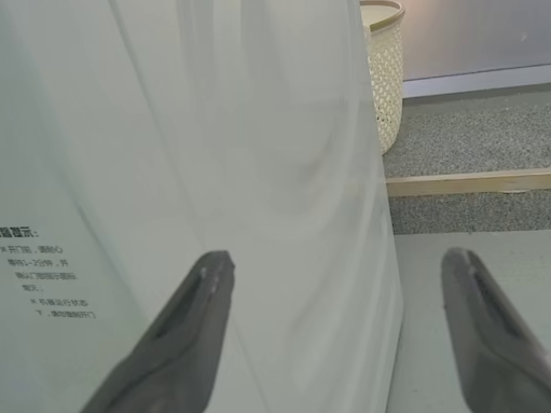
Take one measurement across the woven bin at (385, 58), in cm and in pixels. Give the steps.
Physical span ≈ 26.8 cm
Opposite edges: (381, 0), (393, 143)
Span in pixels = √((393 - 381)² + (143 - 0)²) = 144 px
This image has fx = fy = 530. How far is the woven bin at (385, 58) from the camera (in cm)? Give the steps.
Distance from the camera = focal length · physical span / span in pixels = 530 · 26.8 / 144 = 98.6 cm
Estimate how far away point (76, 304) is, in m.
0.232
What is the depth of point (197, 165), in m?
0.269
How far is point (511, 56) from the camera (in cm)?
112.8
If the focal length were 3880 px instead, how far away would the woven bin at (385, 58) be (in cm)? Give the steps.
Distance from the camera = focal length · physical span / span in pixels = 3880 · 26.8 / 144 = 722.1 cm
